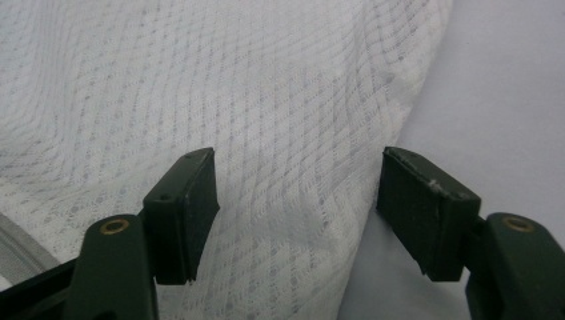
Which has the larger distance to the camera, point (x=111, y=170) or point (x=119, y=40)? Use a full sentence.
Checking point (x=111, y=170) against point (x=119, y=40), the farther from the camera turns out to be point (x=119, y=40).

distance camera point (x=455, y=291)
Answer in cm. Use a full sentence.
The camera sees point (x=455, y=291) at a depth of 9.4 cm.

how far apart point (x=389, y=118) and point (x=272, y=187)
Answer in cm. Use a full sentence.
The segment joining point (x=389, y=118) and point (x=272, y=187) has a length of 5.1 cm.

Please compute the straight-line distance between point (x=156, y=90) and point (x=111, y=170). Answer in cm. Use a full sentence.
Measured in 3D, the distance from point (x=156, y=90) to point (x=111, y=170) is 4.6 cm.

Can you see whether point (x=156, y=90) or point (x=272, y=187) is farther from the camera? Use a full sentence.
Depth comparison of point (x=156, y=90) and point (x=272, y=187): the farther is point (x=156, y=90).

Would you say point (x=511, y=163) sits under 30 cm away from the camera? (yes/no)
yes

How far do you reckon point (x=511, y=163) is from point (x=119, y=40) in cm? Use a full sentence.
The vector from point (x=511, y=163) to point (x=119, y=40) has a length of 18.6 cm.

